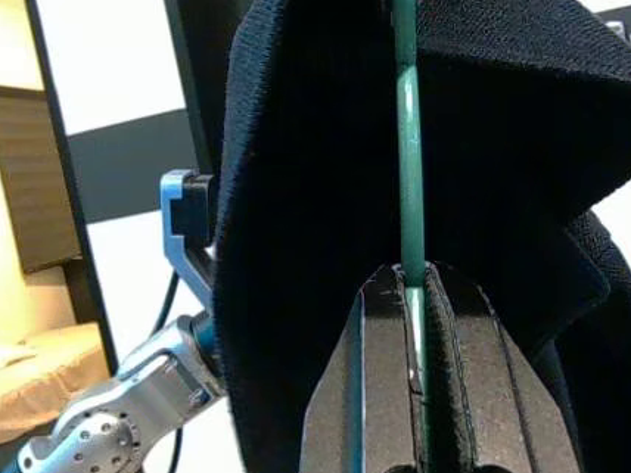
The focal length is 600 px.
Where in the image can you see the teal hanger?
(403, 123)

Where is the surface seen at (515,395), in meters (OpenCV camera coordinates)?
(0.025, 0.020, 0.072)

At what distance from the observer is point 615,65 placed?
0.316 feet

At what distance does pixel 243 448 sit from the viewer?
0.123 m

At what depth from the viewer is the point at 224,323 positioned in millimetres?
114

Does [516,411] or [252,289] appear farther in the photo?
[252,289]

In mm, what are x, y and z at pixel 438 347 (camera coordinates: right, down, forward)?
(17, 15, 80)

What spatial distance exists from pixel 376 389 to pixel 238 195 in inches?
1.90

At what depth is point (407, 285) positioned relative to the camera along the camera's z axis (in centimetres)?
9.3

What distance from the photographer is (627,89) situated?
0.319 ft

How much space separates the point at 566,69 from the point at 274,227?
59 mm

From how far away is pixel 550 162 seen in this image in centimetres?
11.1

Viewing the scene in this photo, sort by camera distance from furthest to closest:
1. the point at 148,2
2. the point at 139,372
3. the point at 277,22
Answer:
the point at 148,2, the point at 139,372, the point at 277,22

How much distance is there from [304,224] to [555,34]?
57 millimetres

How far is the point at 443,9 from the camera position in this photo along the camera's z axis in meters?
0.101

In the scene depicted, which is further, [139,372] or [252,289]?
[139,372]

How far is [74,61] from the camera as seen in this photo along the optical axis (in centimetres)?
124.5

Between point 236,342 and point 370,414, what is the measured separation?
0.050m
